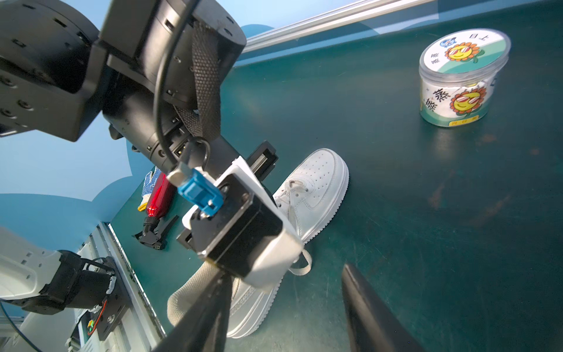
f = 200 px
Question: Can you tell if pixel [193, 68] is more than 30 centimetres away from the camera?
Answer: Nope

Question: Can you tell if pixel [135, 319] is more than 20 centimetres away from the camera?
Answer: Yep

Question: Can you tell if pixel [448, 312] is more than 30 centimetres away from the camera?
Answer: Nope

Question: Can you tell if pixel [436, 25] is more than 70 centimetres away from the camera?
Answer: Nope

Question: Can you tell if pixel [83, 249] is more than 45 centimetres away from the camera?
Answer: Yep

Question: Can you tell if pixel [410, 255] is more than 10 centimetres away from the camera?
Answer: Yep

